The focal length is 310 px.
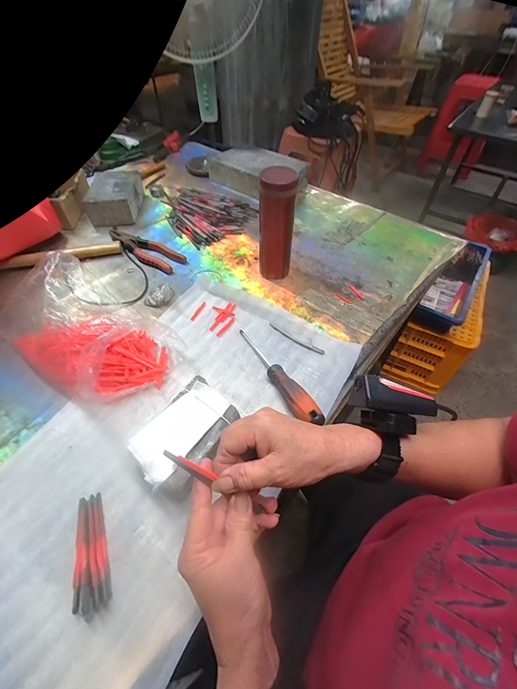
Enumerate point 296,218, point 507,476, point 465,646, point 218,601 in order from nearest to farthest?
point 465,646 → point 218,601 → point 507,476 → point 296,218

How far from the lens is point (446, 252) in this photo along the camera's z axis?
0.661m

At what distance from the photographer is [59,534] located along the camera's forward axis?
0.338 m

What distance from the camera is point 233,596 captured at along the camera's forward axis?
0.713 feet

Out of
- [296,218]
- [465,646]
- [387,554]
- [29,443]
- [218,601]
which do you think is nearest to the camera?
[465,646]

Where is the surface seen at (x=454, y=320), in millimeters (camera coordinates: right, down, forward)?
(521, -64, 819)

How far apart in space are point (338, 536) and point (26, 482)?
395 millimetres

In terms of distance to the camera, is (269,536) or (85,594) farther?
(269,536)

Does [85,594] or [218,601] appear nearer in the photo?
[218,601]

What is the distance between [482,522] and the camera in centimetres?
21.5

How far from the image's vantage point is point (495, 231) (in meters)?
1.430

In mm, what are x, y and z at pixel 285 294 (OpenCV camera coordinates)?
(50, -93, 568)

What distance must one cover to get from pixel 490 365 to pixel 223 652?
1.285m

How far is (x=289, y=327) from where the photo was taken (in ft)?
1.699

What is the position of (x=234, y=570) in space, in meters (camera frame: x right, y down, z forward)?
(-0.017, 0.166, 0.226)

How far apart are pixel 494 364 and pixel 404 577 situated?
1.180 m

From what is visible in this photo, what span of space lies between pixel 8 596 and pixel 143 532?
12.5cm

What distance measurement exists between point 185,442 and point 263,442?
14.5cm

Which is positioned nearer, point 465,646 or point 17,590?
point 465,646

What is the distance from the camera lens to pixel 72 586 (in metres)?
0.310

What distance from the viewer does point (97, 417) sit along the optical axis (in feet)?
1.384

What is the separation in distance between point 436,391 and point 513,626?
3.294 ft

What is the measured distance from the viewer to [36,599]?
11.82 inches
